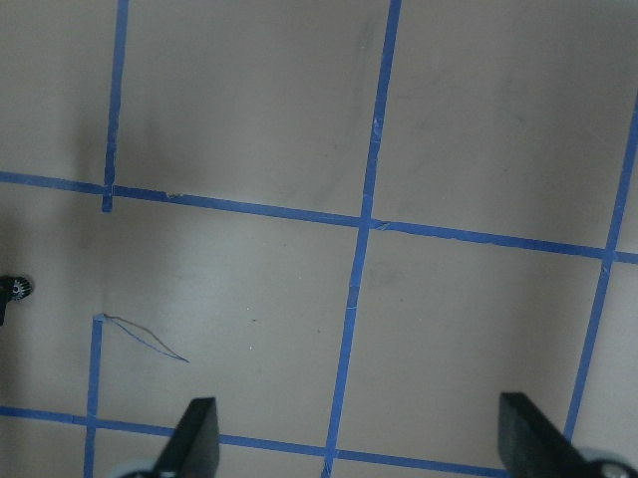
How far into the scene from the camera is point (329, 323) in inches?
18.10

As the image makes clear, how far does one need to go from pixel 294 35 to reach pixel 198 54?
0.09 metres

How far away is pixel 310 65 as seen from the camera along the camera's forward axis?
424 mm

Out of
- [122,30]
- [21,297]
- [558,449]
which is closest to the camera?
[558,449]

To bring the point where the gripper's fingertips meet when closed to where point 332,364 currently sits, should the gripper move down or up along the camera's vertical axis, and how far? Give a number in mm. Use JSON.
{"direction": "down", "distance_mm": 69}

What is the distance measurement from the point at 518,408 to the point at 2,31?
512mm

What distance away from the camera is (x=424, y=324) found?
460 millimetres

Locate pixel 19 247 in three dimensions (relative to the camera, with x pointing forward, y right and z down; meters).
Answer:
(0.450, -0.294, 0.008)

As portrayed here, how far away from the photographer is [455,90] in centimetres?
42.7

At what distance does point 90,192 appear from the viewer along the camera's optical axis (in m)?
0.44

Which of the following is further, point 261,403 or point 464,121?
point 261,403

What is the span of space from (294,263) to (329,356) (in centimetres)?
10.1

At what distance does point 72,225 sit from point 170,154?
0.12 metres

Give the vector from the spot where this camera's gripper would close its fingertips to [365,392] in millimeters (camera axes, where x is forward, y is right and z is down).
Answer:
(310, 33, 98)

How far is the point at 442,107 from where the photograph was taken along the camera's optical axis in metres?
0.43

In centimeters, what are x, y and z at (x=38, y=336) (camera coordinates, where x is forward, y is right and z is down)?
(46.2, -28.3, 9.7)

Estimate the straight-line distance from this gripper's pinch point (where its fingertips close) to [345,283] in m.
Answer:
0.29

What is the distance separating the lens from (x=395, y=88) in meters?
0.43

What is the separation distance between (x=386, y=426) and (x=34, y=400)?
1.186 feet

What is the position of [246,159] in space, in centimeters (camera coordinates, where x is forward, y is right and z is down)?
(43.7, -7.0, -7.5)

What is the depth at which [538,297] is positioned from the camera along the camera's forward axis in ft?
1.49

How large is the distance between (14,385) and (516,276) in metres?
0.52

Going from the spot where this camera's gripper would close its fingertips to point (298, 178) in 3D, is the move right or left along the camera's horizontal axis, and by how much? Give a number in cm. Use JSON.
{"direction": "left", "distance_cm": 3.3}

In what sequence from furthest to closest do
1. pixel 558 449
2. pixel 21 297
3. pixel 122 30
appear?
pixel 21 297 > pixel 122 30 > pixel 558 449

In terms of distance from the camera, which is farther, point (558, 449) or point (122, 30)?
point (122, 30)

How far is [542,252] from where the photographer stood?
0.45 meters
